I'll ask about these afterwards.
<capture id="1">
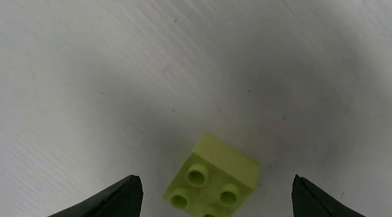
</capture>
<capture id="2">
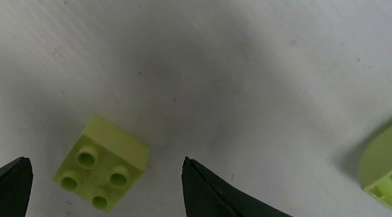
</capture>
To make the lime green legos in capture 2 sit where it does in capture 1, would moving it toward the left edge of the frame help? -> no
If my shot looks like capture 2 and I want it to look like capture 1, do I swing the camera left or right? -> left
